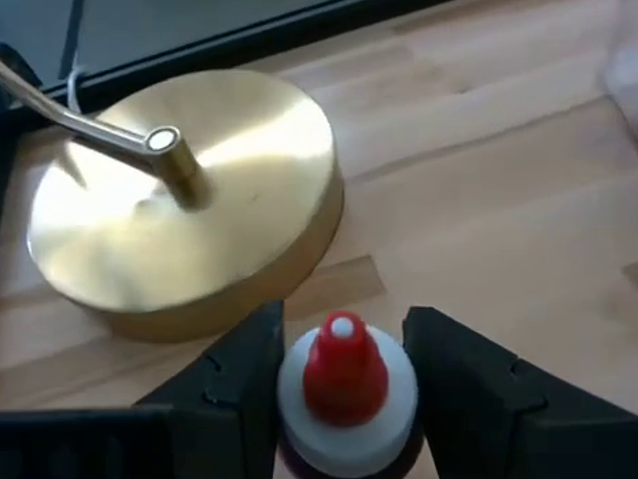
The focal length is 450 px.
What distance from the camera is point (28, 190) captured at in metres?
0.277

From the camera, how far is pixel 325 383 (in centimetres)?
7.9

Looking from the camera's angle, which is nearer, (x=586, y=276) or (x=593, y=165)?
(x=586, y=276)

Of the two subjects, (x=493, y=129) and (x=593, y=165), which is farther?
(x=493, y=129)

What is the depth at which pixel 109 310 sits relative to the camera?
182 mm

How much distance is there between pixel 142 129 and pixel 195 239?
0.305ft

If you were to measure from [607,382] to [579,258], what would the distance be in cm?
5.4

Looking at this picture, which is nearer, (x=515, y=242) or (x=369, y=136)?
(x=515, y=242)

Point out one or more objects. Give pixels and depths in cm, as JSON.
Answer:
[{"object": "red-capped bottle", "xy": [345, 383], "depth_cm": 7.8}]

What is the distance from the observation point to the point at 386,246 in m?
0.214

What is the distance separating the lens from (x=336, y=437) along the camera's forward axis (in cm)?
8.1

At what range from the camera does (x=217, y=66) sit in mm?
321

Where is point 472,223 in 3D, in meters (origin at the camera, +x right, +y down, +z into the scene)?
(0.073, -0.008, 0.214)

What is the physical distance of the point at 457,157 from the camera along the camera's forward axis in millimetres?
238

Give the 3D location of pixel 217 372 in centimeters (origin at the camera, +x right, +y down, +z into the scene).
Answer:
(-1.6, 2.0, 6.7)

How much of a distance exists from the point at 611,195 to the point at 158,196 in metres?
0.216

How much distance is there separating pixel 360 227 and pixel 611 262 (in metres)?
0.111

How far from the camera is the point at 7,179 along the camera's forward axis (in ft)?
0.931
